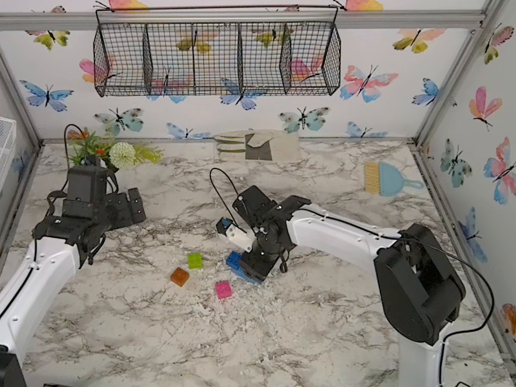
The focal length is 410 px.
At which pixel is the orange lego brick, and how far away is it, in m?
(180, 277), 0.943 m
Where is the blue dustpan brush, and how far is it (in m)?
(381, 178), 1.140 m
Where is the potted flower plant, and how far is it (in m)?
(114, 154), 0.976 m
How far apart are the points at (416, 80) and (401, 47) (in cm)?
12.4
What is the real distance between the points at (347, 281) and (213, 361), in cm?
36.0
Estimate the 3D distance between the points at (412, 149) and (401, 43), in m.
0.354
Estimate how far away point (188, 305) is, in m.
0.910
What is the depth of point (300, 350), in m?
0.850
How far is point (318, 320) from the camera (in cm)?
89.3
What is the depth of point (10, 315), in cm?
46.0
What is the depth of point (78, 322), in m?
0.890
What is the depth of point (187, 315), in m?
0.896
